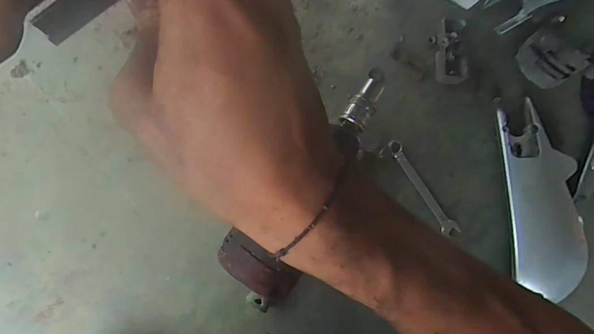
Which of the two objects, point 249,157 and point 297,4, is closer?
point 249,157

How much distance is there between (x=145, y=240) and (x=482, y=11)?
587 mm

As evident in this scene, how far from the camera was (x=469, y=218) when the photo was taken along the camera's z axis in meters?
0.52

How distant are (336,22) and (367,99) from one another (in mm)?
289

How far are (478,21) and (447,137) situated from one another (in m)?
0.18

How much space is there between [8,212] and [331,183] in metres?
0.47

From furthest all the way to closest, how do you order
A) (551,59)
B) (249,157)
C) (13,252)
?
(551,59), (13,252), (249,157)

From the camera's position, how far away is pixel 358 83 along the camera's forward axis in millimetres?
498

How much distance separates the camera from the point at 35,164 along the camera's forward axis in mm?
428

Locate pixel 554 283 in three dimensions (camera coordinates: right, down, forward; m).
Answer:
(0.365, 0.166, 0.481)

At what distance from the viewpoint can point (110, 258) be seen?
43.0 centimetres

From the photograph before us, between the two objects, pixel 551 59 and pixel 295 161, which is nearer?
pixel 295 161

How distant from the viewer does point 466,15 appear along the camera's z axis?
516 mm

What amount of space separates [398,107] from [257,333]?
1.229ft

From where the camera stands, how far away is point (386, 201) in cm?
16.0

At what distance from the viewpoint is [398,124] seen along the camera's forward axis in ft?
1.64

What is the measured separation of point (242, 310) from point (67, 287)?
0.22m

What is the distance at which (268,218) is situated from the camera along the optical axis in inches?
5.04

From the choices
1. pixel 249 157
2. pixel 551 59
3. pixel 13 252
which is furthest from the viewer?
pixel 551 59

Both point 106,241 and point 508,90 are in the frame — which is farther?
point 508,90

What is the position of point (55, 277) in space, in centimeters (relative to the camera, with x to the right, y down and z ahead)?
(-29.8, 13.6, 41.9)

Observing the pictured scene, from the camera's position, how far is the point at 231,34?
0.10 m

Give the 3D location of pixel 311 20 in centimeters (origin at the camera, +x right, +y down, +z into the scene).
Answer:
(2.1, -21.4, 49.5)
